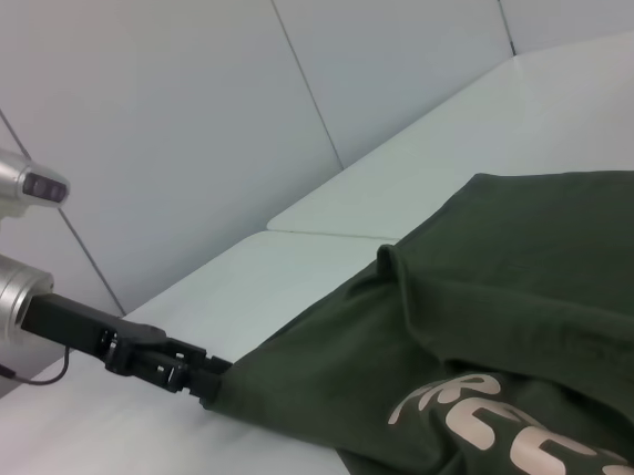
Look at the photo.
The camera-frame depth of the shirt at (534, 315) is 46.6 centimeters.
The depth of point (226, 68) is 94.8 centimeters.
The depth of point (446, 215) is 70.8 centimeters.
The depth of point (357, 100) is 107.1 centimeters.
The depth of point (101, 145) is 87.1 centimeters.
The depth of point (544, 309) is 46.6 centimeters.
